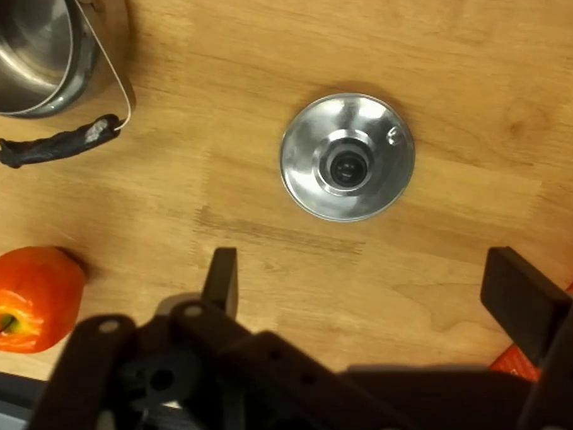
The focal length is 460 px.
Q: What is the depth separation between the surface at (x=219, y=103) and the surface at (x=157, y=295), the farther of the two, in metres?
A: 0.079
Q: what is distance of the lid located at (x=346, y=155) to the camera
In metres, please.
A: 0.323
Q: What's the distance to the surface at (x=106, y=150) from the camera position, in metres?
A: 0.352
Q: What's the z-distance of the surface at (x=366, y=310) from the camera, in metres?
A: 0.398
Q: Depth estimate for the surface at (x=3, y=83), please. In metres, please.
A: 0.310
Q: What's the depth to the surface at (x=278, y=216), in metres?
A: 0.365
